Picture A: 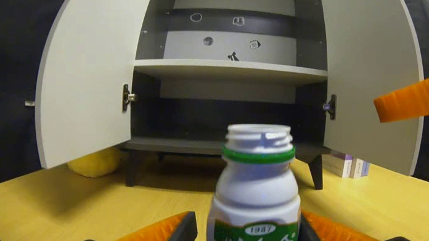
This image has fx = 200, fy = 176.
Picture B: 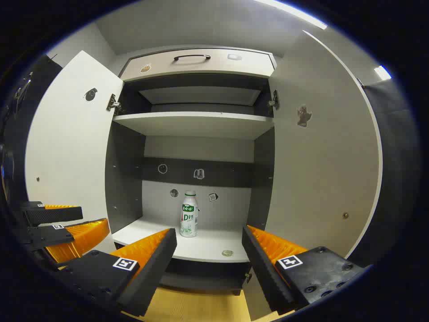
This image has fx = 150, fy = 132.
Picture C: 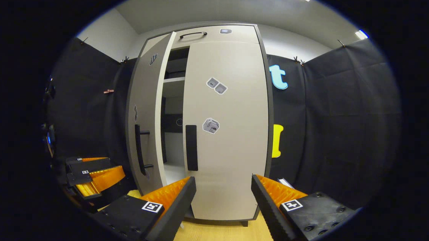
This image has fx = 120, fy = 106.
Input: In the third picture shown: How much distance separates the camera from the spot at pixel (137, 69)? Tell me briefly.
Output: Roughly 37.4 cm from the viewpoint.
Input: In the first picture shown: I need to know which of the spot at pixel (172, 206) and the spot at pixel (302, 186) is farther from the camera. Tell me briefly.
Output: The spot at pixel (302, 186), I'd say.
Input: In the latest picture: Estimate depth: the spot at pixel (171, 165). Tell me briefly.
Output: I'd estimate 58.1 cm.
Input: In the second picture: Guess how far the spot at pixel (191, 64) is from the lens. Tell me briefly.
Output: That's 33.4 cm.
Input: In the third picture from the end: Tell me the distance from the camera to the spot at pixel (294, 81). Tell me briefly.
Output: I'd say 52.9 cm.
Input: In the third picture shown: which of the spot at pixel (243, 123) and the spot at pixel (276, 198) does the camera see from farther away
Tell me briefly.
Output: That's the spot at pixel (243, 123).
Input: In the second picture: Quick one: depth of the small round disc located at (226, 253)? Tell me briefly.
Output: Approximately 34.9 cm.
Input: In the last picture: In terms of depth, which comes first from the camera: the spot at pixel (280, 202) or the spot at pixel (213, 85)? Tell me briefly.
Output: Going with the spot at pixel (280, 202).
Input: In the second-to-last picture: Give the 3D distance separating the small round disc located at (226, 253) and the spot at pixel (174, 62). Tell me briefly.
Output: Roughly 69.7 cm in a straight line.
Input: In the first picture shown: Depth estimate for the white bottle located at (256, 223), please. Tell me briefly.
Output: Approximately 8.8 cm.
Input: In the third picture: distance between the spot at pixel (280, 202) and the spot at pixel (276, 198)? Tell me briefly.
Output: approx 0.8 cm
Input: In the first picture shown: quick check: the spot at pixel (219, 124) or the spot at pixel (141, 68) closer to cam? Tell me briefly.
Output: Pretty sure it's the spot at pixel (141, 68).
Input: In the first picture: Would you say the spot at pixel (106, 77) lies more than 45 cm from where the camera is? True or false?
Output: false
